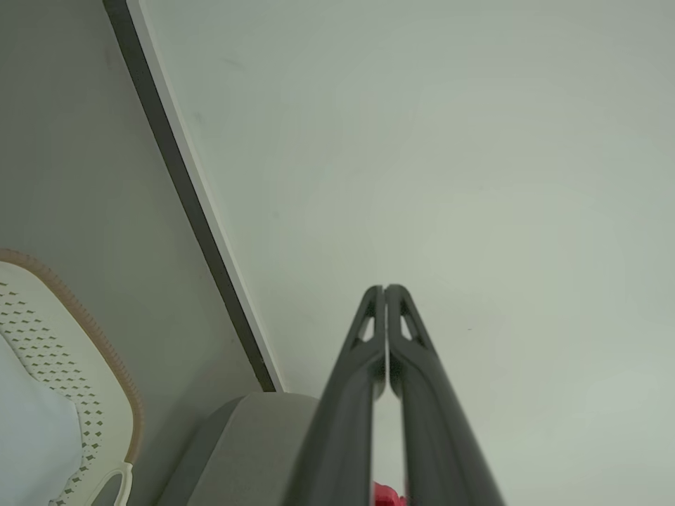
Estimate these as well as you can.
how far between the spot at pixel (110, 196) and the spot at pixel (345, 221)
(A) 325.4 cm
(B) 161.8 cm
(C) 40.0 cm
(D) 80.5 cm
C
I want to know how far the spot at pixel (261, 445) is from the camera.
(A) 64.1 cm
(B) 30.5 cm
A
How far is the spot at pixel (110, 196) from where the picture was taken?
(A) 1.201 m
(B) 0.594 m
B
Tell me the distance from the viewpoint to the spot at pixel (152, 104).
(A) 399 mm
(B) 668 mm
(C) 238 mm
B
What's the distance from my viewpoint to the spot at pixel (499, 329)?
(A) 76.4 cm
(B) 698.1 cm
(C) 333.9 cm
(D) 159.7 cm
A
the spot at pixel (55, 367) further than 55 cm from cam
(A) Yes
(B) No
B
